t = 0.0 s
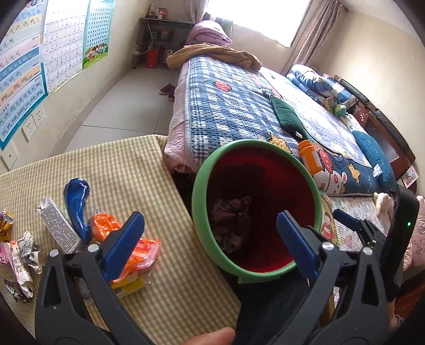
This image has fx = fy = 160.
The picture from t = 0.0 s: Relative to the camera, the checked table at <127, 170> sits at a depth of 314 mm.
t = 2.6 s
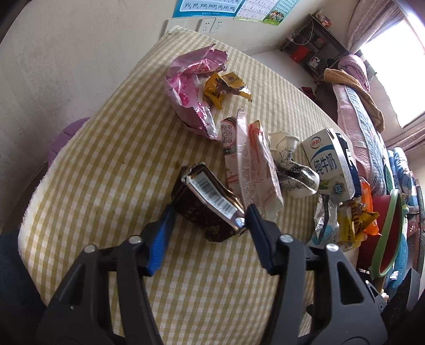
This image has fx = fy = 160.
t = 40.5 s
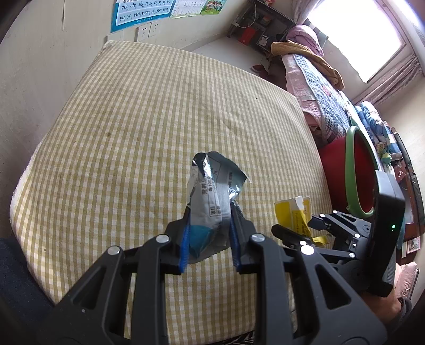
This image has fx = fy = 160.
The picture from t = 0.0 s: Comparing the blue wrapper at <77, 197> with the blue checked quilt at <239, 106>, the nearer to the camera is the blue wrapper.
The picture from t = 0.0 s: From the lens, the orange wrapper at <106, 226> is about 179 mm away.
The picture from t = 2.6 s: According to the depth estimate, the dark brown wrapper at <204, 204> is 100 mm from the camera.
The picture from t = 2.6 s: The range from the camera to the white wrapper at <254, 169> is 142 mm.
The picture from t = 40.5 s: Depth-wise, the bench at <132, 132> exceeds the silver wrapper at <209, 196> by 93 mm.
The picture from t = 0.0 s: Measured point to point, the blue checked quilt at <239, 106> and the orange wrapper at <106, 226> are 553 mm apart.
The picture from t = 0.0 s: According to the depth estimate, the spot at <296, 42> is 1864 mm from the camera.
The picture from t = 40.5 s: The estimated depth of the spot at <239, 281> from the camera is 164 mm.
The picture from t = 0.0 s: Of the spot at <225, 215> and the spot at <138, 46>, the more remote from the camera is the spot at <138, 46>.
